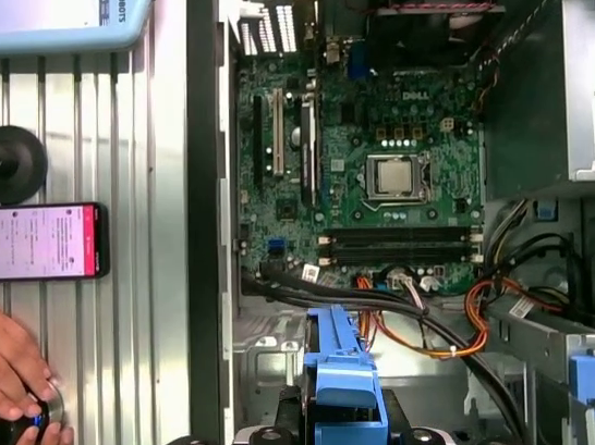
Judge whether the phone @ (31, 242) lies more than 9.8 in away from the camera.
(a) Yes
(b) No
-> (a) Yes
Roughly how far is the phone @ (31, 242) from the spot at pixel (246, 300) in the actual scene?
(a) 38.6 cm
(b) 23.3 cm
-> (b) 23.3 cm
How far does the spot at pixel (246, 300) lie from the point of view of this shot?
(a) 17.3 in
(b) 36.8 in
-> (a) 17.3 in
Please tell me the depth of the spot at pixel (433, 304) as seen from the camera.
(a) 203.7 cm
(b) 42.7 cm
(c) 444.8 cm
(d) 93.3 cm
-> (b) 42.7 cm
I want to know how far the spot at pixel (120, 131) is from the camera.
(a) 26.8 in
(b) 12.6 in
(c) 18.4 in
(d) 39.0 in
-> (c) 18.4 in
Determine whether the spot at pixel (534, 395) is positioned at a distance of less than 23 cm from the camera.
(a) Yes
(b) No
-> (b) No
